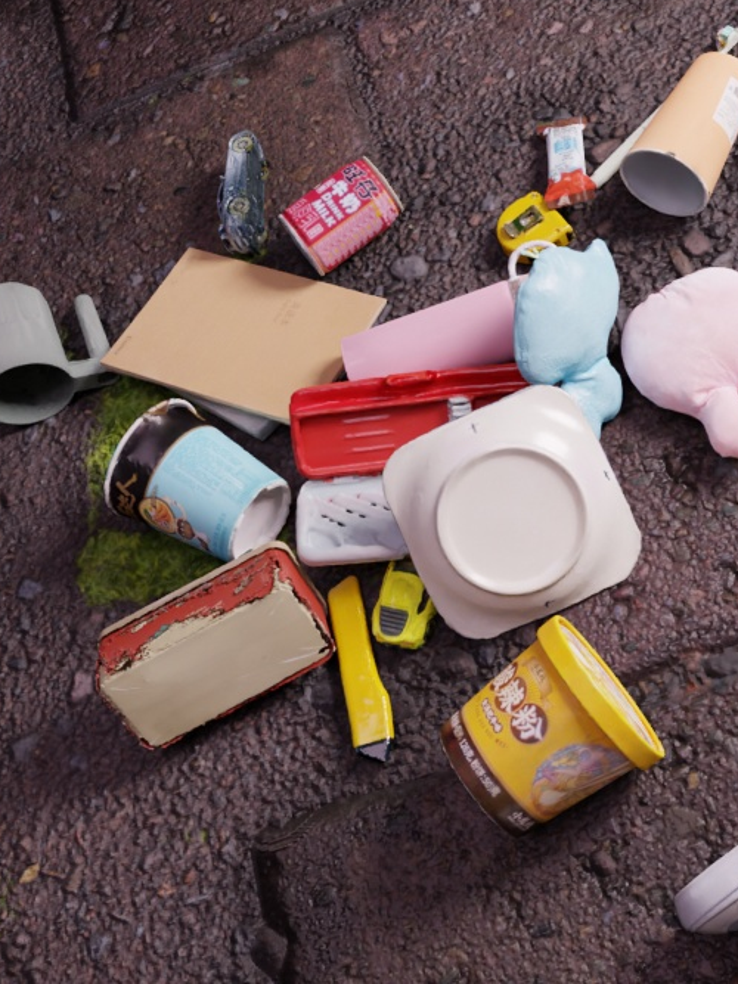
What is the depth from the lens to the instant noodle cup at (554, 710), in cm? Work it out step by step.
Edge pixels: (467, 790), (618, 678)
Physical size across the view ≈ 12.8 cm
Size in pixels = √((618 − 467)² + (790 − 678)²) = 188 px
Focal length ≈ 1350 px
Distance from the camera = focal length × physical size ÷ size in pixels = 1350 × 12.8 ÷ 188 = 91.9 cm
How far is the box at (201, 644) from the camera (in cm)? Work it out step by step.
Edge pixels: (107, 702), (316, 592)
Physical size across the view ≈ 17.8 cm
Size in pixels = √((316 − 107)² + (702 − 592)²) = 236 px
Distance from the camera = focal length × physical size ÷ size in pixels = 1350 × 17.8 ÷ 236 = 101.8 cm
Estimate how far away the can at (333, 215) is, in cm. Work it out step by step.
Edge pixels: (297, 246), (387, 180)
Physical size across the view ≈ 9.8 cm
Size in pixels = √((387 − 297)² + (246 − 180)²) = 112 px
Distance from the camera = focal length × physical size ÷ size in pixels = 1350 × 9.8 ÷ 112 = 118.1 cm
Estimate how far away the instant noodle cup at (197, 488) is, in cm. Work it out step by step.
Edge pixels: (132, 424), (275, 539)
Physical size across the view ≈ 14.8 cm
Size in pixels = √((275 − 132)² + (539 − 424)²) = 184 px
Distance from the camera = focal length × physical size ÷ size in pixels = 1350 × 14.8 ÷ 184 = 108.6 cm
